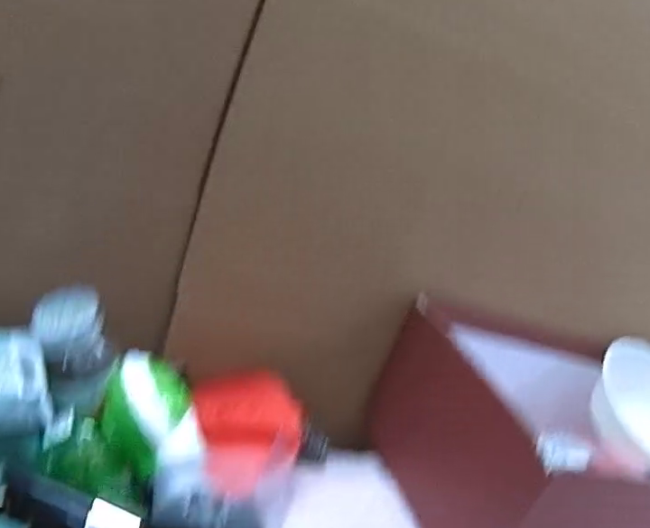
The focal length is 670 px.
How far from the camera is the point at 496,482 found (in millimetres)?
360

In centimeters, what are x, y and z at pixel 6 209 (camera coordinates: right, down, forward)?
(-18.4, -3.9, 36.4)

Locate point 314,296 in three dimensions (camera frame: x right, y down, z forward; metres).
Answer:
(-0.007, 0.022, 0.451)

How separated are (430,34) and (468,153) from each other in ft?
0.28

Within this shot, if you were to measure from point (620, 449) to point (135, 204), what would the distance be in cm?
41.0

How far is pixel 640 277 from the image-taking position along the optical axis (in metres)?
0.53

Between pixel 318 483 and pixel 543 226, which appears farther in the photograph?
pixel 543 226

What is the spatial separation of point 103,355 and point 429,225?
0.749 ft

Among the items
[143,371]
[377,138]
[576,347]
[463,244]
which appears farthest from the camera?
[576,347]

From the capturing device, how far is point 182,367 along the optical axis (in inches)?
17.38

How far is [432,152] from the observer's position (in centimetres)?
43.4

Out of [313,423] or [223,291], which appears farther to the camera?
[313,423]

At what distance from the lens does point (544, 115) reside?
17.52 inches

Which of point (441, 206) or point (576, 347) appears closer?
point (441, 206)

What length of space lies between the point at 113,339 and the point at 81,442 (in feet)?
0.30

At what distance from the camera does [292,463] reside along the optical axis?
40.1cm

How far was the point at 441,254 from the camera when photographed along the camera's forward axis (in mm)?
467

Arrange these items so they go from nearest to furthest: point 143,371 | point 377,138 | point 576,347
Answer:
point 143,371 < point 377,138 < point 576,347

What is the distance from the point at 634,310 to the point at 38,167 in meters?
0.48

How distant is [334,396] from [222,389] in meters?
0.09

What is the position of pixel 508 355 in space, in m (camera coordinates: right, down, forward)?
(0.145, 0.068, 0.512)

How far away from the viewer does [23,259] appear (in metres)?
0.38

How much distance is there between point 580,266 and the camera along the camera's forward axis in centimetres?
50.8
